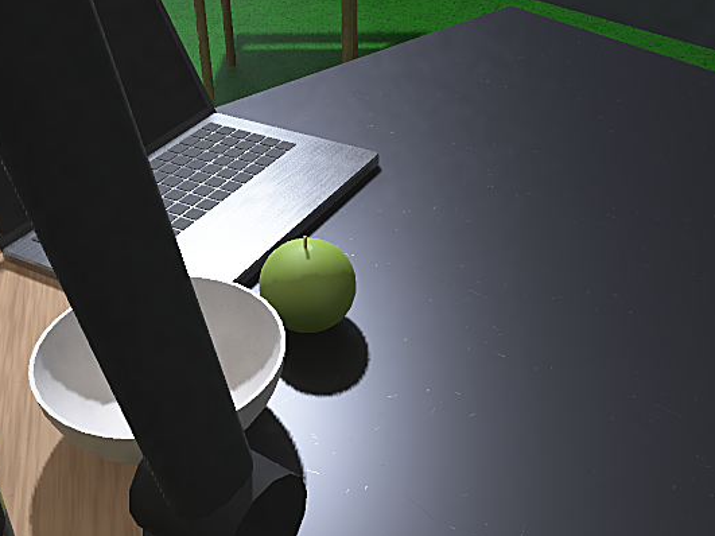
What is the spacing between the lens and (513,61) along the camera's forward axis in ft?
3.84

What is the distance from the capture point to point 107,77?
267mm

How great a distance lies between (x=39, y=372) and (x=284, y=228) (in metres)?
0.28

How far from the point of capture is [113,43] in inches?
36.83

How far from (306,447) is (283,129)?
45.2 cm

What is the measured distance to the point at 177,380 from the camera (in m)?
0.34

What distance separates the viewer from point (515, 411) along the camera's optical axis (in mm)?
660

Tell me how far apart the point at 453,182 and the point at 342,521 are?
0.43m

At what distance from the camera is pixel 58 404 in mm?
624

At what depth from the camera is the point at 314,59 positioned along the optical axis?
2.92m

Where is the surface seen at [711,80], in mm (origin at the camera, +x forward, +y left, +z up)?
(1110, -414, 220)

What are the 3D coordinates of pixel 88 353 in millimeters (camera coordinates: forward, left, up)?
(670, 193, -61)

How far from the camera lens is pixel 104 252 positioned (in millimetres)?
293

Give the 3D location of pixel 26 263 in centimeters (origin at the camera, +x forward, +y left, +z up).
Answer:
(80.2, 28.6, 0.4)

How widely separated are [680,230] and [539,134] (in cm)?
21.6

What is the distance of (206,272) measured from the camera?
2.559ft
